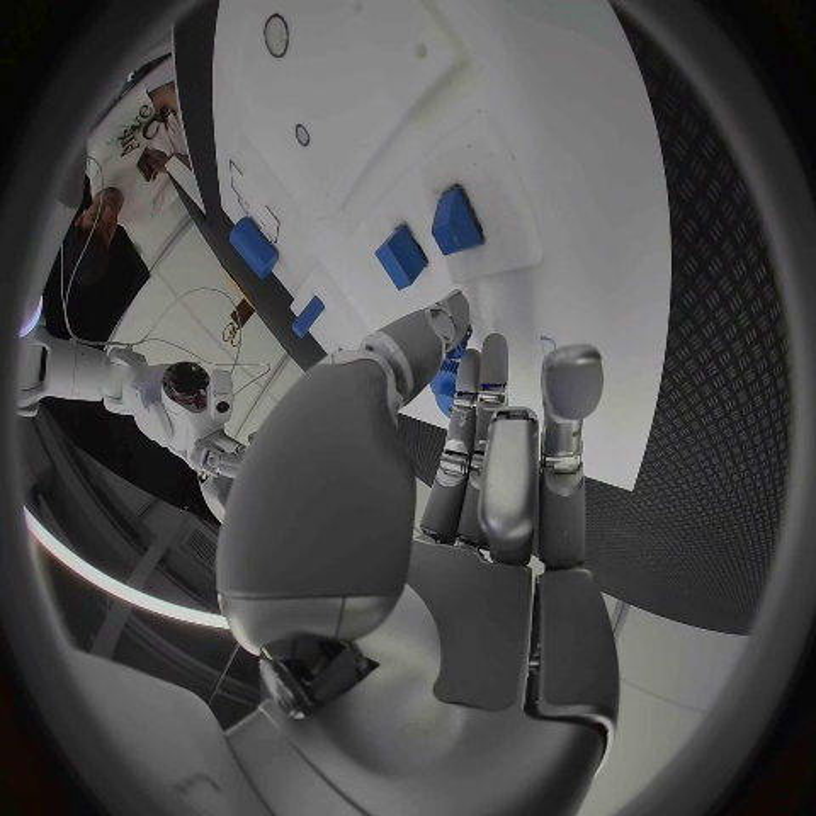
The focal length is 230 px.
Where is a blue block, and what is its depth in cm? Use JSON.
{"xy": [400, 255], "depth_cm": 10.4}
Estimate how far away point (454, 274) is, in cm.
11.0
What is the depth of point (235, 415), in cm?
136.2
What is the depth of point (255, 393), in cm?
144.4
